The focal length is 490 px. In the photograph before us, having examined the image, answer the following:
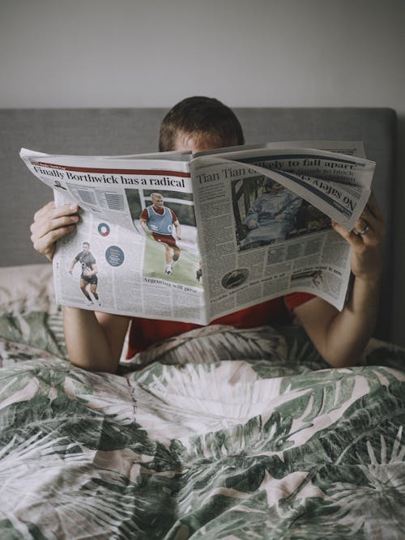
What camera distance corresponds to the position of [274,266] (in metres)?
0.85

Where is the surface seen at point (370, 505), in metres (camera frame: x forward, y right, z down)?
(0.55, 0.19, 0.26)

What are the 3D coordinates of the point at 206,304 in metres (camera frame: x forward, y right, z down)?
(0.80, 0.01, 0.06)

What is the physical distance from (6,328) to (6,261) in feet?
1.20

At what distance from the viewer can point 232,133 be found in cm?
91

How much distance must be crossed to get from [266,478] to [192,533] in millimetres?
129

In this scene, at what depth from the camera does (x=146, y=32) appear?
143 cm

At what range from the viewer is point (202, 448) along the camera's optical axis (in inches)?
28.6

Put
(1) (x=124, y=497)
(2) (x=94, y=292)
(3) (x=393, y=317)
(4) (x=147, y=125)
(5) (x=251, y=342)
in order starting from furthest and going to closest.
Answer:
(3) (x=393, y=317), (4) (x=147, y=125), (5) (x=251, y=342), (2) (x=94, y=292), (1) (x=124, y=497)

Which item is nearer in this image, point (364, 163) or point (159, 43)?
point (364, 163)

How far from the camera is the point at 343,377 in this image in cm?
77

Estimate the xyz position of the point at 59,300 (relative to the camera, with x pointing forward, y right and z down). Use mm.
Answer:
(866, -252, 54)

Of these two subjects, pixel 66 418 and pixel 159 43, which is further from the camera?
pixel 159 43

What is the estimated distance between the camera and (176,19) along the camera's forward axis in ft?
4.68

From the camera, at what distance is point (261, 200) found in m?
0.77

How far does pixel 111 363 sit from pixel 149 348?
9 centimetres

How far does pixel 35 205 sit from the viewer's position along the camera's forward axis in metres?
1.38

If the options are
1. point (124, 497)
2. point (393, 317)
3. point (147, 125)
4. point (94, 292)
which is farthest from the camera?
point (393, 317)

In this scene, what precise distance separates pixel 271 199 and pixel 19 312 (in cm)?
69

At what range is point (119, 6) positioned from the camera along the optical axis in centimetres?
141

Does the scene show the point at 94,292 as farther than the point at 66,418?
Yes

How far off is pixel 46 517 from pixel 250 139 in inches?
44.1

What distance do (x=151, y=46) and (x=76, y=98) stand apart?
268mm
